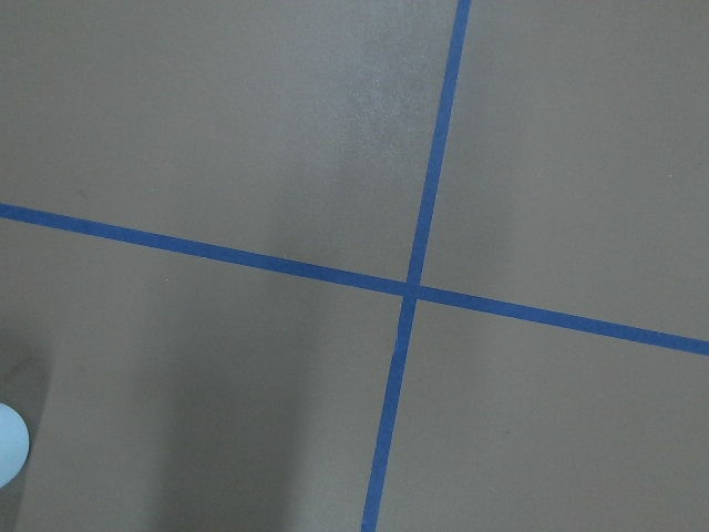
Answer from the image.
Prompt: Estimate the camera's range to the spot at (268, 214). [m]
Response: 0.37

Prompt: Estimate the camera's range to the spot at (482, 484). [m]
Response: 0.35

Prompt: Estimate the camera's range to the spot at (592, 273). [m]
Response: 0.37

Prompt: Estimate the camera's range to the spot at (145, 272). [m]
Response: 0.36

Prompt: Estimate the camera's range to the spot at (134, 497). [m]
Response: 0.34

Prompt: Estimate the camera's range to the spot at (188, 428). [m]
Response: 0.35

